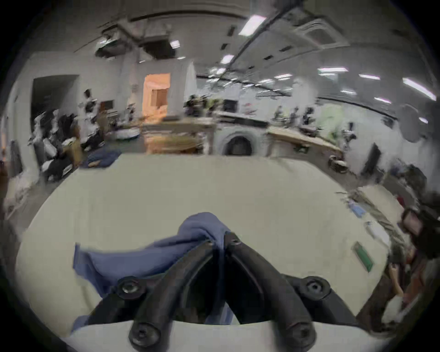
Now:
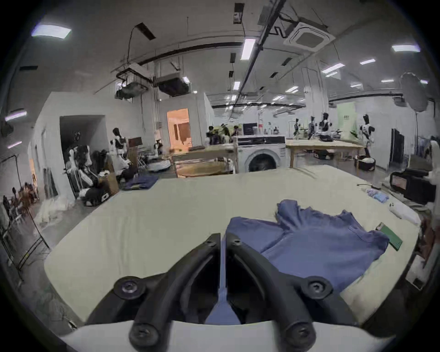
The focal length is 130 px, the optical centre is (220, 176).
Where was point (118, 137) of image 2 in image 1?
[89, 99]
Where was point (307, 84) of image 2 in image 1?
[299, 76]
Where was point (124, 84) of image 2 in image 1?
[108, 41]
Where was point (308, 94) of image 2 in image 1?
[297, 85]
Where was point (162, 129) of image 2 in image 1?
[138, 93]
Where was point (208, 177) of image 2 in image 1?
[178, 156]
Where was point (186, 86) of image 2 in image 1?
[173, 50]
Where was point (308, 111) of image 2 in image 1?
[292, 101]
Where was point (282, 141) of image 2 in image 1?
[265, 127]
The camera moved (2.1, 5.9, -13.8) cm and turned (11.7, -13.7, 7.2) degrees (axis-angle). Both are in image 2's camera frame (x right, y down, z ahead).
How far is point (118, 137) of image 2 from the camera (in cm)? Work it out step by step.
In image 1: (89, 99)
Lens distortion: too large to triangulate
Depth by eye ≈ 273.4 cm
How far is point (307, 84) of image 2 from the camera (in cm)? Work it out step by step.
In image 1: (299, 76)
Lens distortion: too large to triangulate
Depth by eye ≈ 448.6 cm
